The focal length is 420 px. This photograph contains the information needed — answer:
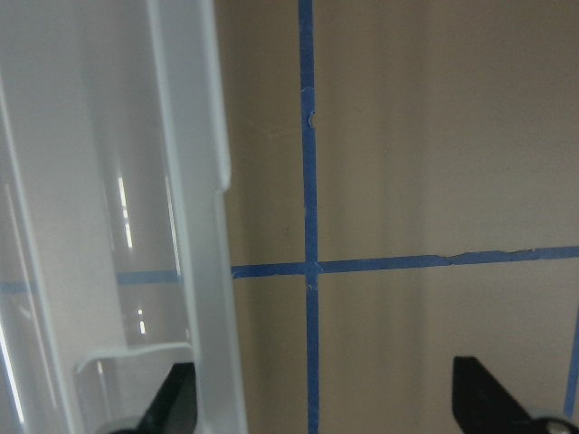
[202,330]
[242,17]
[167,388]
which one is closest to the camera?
[167,388]

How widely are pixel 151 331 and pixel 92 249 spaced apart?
0.079 meters

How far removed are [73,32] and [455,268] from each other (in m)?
0.331

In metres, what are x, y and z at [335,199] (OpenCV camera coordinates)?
(0.034, -0.014, 0.323)

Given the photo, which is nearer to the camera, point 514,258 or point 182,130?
point 182,130

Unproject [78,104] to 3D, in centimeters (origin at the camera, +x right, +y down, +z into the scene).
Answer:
(-14.7, -7.8, 29.0)

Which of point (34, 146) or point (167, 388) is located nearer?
point (167, 388)

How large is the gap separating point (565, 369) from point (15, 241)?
0.471 metres

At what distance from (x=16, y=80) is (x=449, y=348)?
0.389m

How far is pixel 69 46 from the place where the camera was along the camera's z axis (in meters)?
0.281

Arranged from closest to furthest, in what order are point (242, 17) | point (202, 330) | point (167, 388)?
point (167, 388) < point (242, 17) < point (202, 330)

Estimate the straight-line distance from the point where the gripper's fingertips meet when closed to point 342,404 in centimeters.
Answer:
23.2

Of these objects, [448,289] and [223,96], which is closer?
[223,96]

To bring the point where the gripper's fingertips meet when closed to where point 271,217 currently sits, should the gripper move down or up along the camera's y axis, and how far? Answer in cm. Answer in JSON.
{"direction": "up", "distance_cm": 5.7}

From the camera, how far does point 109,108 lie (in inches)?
11.51

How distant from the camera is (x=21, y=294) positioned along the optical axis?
1.035ft

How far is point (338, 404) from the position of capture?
36.4 centimetres

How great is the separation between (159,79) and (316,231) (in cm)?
15.7

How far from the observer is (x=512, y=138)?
0.325m

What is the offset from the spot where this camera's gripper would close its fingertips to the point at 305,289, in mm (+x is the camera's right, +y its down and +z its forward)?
(-1, 1, 177)

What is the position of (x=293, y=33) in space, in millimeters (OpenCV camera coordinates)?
(1, -128, 293)

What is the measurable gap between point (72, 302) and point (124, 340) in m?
0.049

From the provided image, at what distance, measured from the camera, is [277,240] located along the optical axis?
0.326 meters

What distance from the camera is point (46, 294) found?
0.317 m

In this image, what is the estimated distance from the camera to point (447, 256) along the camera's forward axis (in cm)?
34.2

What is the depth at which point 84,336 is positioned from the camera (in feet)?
1.077

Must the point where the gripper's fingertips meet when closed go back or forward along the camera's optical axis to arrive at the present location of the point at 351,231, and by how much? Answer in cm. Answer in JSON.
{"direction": "forward", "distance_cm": 17.0}
